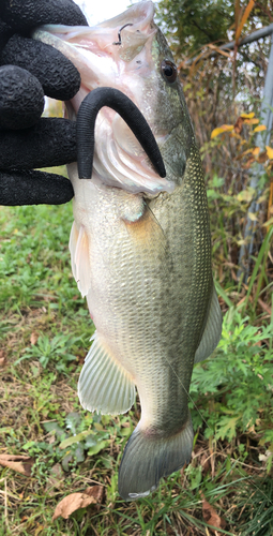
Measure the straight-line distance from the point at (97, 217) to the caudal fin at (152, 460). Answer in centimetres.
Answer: 15.5
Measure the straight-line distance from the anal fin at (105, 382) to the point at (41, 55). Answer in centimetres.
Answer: 18.1
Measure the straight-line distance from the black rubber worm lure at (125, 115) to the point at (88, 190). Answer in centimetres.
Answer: 4.8
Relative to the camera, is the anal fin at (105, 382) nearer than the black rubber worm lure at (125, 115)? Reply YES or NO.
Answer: NO
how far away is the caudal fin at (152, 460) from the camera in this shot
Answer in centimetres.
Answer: 29.0
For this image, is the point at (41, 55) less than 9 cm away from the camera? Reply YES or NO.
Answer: NO
